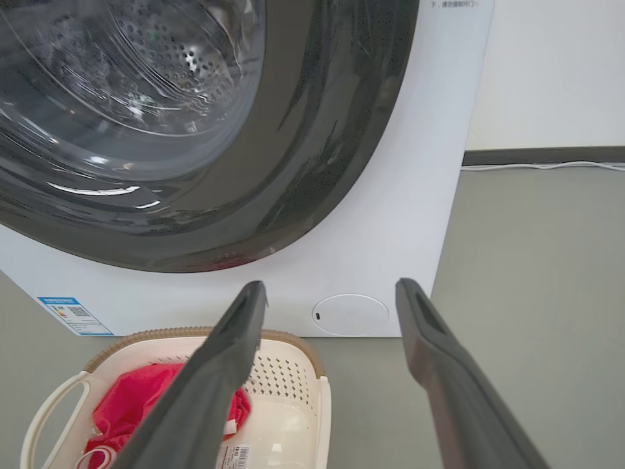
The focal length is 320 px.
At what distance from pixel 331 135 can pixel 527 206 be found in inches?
28.03

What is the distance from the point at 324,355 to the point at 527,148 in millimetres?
756

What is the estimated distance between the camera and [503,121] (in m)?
0.790

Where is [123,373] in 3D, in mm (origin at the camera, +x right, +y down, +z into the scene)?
(-256, 188, 428)

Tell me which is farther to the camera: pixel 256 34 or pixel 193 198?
pixel 193 198

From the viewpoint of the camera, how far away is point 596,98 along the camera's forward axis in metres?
0.728

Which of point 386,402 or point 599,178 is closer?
point 386,402

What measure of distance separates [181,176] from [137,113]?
7.4 cm

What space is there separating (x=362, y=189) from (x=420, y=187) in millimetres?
65

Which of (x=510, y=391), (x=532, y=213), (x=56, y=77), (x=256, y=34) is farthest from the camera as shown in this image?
(x=532, y=213)

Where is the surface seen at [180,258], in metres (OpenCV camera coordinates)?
(-0.152, 0.029, 0.378)

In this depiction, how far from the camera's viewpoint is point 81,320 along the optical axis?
1.841 ft

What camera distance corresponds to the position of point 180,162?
13.41 inches

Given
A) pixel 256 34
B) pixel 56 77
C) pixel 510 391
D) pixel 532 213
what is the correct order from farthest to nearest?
pixel 532 213 > pixel 510 391 > pixel 56 77 > pixel 256 34

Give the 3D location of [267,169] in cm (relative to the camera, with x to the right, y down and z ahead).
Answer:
(-4.2, -6.2, 31.2)

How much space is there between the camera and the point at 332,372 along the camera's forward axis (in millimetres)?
506

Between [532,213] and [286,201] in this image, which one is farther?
[532,213]

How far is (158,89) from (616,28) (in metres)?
0.884

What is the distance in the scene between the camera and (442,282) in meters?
0.629

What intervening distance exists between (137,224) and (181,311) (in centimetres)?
20.5

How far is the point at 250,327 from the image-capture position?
0.087 meters

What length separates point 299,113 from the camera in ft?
0.920

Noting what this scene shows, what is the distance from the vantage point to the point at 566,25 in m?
0.645
